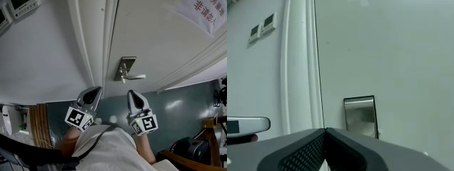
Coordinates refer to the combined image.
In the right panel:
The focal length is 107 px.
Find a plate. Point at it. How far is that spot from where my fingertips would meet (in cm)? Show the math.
Where the fingertips would meet: pixel (318, 126), depth: about 10.7 cm
Plate: pixel (360, 115), depth: about 21.5 cm
Ahead = object depth - fingertip depth = 21.5 - 10.7 = 10.8 cm
Right of the fingertips: about 8.2 cm
Down from the fingertips: about 3.0 cm
Straight-line distance = sqrt(ahead^2 + right^2 + down^2) = sqrt(10.8^2 + 8.2^2 + 3.0^2) = 13.9 cm
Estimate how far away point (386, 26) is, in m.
0.225
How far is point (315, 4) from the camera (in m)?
0.324
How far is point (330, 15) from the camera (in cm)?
29.4
